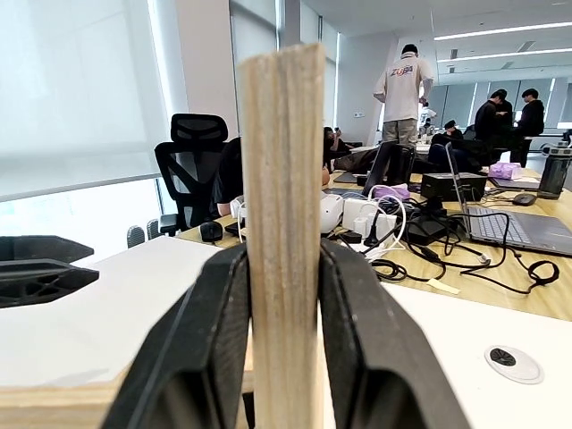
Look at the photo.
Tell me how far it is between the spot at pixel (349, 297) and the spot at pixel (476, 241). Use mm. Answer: 767 mm
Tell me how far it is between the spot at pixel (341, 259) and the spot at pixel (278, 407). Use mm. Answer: 61 mm
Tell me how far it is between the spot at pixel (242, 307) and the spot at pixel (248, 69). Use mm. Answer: 66 mm
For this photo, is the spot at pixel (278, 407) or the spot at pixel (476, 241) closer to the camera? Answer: the spot at pixel (278, 407)
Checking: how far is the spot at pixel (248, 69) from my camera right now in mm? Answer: 72 mm
